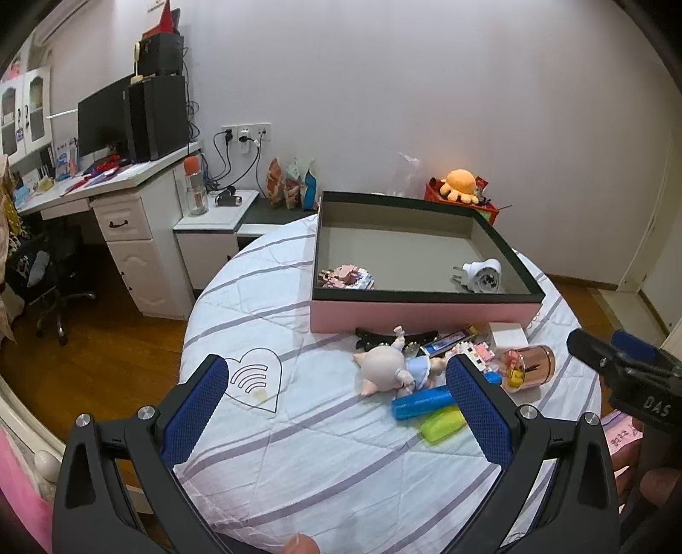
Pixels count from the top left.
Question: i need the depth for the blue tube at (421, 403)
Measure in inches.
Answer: 7.5 inches

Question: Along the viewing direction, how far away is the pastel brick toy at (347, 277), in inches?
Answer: 11.7 inches

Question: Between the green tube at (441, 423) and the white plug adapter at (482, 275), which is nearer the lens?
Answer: the green tube

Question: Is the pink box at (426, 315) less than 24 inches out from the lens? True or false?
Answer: true

